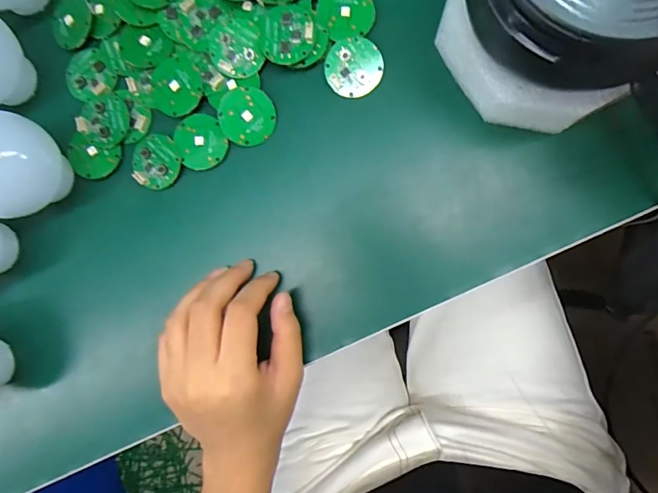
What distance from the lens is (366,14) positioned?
266 millimetres

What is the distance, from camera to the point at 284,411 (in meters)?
0.254

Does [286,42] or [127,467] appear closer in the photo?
[286,42]

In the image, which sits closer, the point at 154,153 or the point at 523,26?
the point at 523,26

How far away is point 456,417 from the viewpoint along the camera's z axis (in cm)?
42.5

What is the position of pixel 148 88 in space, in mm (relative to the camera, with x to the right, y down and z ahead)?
(-118, -103, 273)

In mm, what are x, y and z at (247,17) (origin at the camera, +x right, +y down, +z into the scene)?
(-51, -143, 267)

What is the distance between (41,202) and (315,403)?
0.961 ft

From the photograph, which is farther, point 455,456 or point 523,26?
point 455,456

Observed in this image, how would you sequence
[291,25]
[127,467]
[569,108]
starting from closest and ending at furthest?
[569,108] → [291,25] → [127,467]

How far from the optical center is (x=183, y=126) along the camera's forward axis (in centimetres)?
27.3

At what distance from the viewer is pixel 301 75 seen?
274mm

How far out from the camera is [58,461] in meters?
0.282

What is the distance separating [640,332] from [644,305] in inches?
7.86

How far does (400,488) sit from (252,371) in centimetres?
19.7

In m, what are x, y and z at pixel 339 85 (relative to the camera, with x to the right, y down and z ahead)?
(0.006, -0.101, 0.270)

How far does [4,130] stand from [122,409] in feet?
0.641

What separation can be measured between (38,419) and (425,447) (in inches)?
12.24

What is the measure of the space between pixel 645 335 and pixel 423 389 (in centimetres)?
42.8

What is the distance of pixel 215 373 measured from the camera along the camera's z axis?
224mm

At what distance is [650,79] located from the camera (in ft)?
0.699

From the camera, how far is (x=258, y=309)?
240mm

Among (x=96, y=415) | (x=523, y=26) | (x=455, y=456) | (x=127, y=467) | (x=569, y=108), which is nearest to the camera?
(x=523, y=26)
